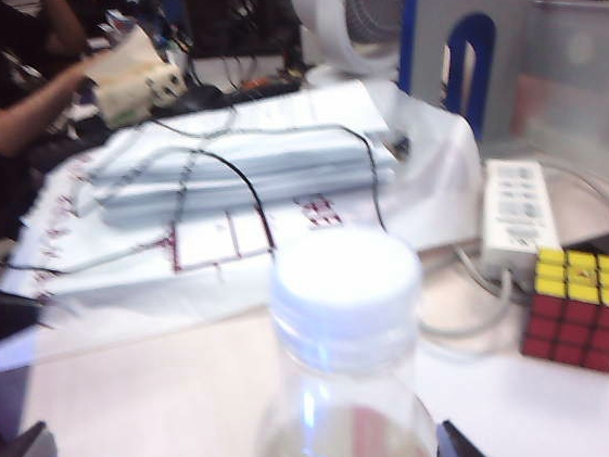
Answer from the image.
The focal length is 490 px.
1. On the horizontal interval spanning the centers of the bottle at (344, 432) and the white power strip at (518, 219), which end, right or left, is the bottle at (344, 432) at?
left
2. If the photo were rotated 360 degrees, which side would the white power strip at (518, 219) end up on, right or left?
right
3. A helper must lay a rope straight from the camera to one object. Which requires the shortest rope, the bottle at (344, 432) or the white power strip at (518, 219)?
the bottle
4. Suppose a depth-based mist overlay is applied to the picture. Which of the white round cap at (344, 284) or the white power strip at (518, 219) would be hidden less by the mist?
the white round cap
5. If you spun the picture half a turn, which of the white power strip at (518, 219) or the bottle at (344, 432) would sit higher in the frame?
the bottle
